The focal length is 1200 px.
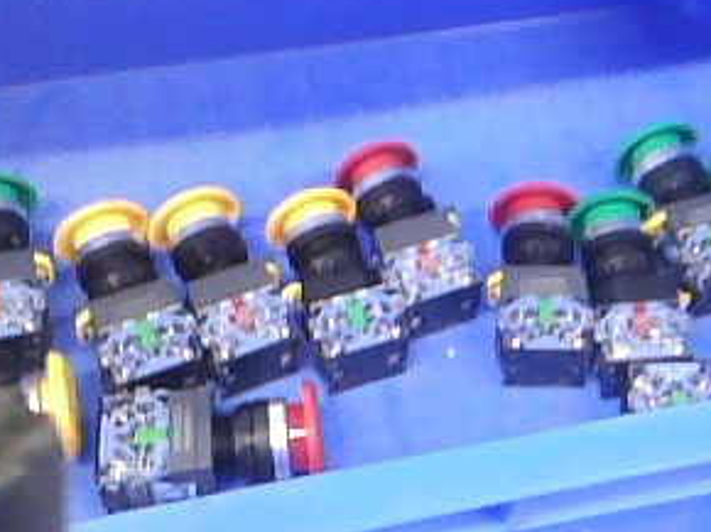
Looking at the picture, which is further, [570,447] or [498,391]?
[498,391]

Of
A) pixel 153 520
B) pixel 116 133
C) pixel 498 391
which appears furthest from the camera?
pixel 116 133

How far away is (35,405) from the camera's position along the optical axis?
10.9cm

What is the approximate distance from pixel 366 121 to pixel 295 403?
16.5cm

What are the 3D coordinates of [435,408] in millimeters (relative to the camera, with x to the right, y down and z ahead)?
(30, 54, 462)

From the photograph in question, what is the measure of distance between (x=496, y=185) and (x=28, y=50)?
21.5cm

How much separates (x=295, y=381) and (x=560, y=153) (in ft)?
0.543

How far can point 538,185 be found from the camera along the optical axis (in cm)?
48.4

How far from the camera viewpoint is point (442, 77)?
1.854 ft

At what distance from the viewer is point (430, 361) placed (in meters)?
0.473

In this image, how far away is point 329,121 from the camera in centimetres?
54.7

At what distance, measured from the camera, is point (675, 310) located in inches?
17.92

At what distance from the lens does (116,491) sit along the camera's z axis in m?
0.415

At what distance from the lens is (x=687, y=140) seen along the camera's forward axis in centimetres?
51.0

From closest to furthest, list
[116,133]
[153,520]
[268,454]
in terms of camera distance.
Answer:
1. [153,520]
2. [268,454]
3. [116,133]

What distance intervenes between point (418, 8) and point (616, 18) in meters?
0.104

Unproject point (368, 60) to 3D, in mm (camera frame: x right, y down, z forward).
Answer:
(6, -98, 570)

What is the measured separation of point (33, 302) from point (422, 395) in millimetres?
149

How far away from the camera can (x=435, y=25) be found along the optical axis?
576mm

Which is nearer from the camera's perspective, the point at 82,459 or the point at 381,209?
the point at 82,459

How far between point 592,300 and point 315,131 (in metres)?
0.154

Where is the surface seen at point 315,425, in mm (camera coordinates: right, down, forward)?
(-14, 55, 424)

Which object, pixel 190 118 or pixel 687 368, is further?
pixel 190 118
